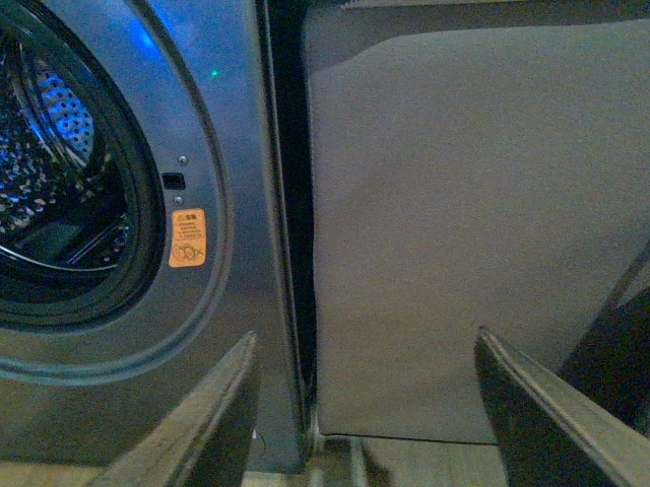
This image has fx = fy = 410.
range to the plain grey panel at pixel <467, 224>: 365 mm.
camera depth of the surface at <222, 70>: 298 mm.
farthest of the surface at <6, 135> and the surface at <622, 447>: The surface at <6, 135>.
measured distance the surface at <6, 135> to the plain grey panel at pixel <467, 224>: 862 mm.
